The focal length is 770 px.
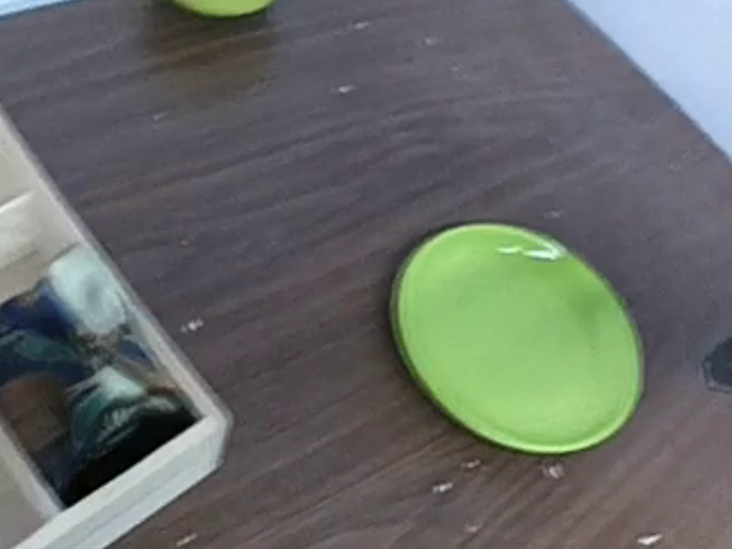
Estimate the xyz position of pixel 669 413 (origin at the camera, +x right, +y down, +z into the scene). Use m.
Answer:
(0.188, 0.086, 0.445)

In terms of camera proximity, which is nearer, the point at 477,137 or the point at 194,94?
the point at 194,94

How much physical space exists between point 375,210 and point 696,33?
1.476 ft

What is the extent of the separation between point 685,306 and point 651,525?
0.179 m

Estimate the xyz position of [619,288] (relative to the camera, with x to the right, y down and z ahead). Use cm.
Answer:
(17.0, 0.9, 49.8)

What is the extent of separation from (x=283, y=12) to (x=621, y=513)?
43.8 cm

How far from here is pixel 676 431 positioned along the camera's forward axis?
43.7 cm

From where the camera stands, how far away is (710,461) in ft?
1.411

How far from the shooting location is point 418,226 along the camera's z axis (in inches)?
18.88

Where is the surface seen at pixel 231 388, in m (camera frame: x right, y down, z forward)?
(-0.068, 0.056, 0.378)

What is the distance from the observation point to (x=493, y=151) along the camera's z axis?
1.797 ft

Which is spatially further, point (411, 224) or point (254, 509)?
point (411, 224)

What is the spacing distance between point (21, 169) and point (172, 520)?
0.602ft

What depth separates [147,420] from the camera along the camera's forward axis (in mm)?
289

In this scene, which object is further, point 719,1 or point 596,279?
point 719,1

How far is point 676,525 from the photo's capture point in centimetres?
39.6

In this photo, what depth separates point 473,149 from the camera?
0.540 m

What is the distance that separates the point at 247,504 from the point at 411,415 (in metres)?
0.101

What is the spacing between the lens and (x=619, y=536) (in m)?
0.384

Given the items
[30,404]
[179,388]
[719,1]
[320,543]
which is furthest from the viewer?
[719,1]

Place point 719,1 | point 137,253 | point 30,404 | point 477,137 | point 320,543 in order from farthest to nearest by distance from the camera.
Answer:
point 719,1 > point 477,137 > point 137,253 > point 320,543 > point 30,404

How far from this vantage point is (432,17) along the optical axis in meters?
0.637

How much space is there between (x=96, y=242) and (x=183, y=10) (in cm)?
23.2
